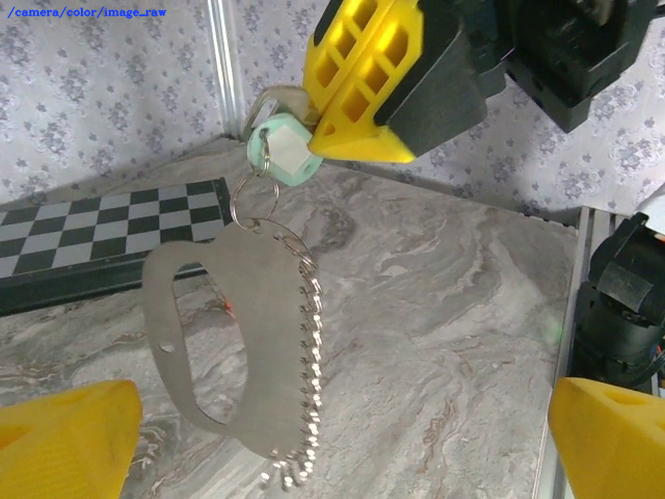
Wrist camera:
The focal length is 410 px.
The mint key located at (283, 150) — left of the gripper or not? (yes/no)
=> Yes
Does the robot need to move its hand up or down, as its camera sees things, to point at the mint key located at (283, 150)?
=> Up
